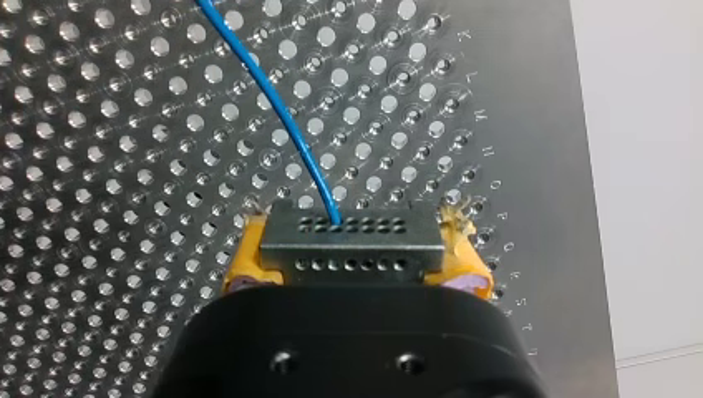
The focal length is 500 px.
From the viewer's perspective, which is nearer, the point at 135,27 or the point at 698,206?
the point at 135,27

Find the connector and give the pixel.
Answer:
[349, 244]

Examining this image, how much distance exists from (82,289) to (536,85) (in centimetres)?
29.2

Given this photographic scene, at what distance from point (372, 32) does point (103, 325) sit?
251 mm

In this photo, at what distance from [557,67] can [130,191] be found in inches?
9.35

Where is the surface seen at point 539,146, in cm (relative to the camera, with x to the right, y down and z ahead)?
(10.0, -3.0, 26.1)

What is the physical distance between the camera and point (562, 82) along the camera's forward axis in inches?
9.71

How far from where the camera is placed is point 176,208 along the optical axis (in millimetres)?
286

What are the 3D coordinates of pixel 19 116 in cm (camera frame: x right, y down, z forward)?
(-17.8, -4.7, 26.7)

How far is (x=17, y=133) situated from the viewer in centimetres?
27.1

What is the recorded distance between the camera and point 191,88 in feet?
0.842

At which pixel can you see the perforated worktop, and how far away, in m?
[100,249], 0.301 m

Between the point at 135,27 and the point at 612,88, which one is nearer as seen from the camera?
the point at 135,27

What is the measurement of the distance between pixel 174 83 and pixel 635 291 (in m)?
0.593

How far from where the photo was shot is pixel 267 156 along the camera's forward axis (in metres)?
0.272

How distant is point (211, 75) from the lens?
253mm

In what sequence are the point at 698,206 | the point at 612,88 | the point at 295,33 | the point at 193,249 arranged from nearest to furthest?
the point at 295,33 → the point at 193,249 → the point at 612,88 → the point at 698,206

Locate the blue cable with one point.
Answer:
[277, 103]

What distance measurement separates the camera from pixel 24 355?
34.0 centimetres

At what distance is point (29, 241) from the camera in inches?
11.82
